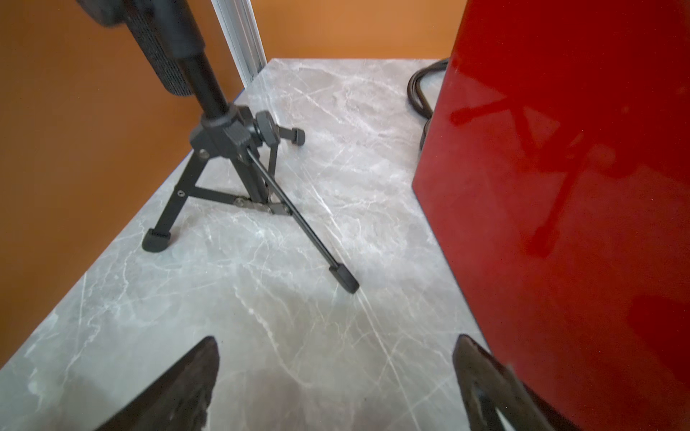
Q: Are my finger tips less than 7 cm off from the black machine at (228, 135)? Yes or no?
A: no
